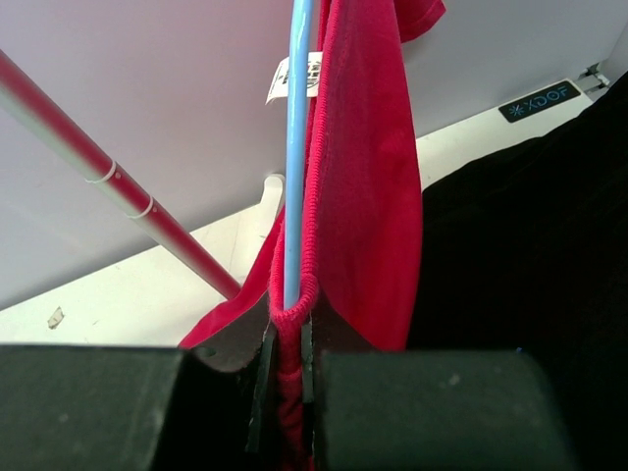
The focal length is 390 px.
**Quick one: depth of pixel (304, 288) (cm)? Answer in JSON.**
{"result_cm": 9.8}

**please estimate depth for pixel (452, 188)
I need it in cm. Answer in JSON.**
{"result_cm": 44.7}

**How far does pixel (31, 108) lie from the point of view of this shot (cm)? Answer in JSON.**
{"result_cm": 18.8}

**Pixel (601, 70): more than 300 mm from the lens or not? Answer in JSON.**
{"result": true}

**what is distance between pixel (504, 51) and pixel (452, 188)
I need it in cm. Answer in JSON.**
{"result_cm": 21.0}

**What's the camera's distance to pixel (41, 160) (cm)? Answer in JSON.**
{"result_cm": 41.2}

